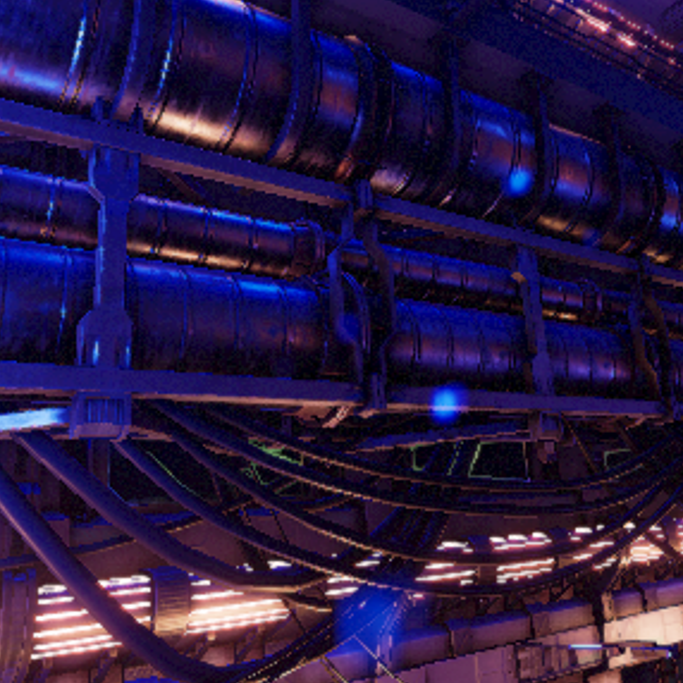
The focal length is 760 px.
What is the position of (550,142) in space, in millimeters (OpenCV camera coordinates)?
(2737, -2608, 9435)

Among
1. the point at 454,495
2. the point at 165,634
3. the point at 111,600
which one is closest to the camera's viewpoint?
the point at 111,600

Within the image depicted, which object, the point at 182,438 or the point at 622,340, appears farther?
the point at 622,340

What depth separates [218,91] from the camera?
7464 millimetres

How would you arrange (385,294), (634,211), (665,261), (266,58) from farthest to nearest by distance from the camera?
(665,261) > (634,211) > (385,294) > (266,58)

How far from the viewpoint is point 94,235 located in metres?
7.98

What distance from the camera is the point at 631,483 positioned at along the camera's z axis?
54.0 feet

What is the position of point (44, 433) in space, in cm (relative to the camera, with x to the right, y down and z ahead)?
(-249, 75, 742)

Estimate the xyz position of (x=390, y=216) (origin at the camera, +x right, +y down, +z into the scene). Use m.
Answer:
(0.60, -1.44, 8.61)

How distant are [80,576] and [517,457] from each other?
32.5 feet

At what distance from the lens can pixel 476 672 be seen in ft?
41.1

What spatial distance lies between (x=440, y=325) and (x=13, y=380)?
443 centimetres

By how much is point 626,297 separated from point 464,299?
3.56 meters

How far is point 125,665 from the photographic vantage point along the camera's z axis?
10426 millimetres

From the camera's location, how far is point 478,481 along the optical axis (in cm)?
891

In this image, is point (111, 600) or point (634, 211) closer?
point (111, 600)

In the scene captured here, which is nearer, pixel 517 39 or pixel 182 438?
pixel 182 438

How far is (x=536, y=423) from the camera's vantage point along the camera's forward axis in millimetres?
8923

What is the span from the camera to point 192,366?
24.2ft

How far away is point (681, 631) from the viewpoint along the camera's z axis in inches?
602

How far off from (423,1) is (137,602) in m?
7.77

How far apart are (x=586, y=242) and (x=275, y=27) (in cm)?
531

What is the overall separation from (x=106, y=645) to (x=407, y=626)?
4.84m
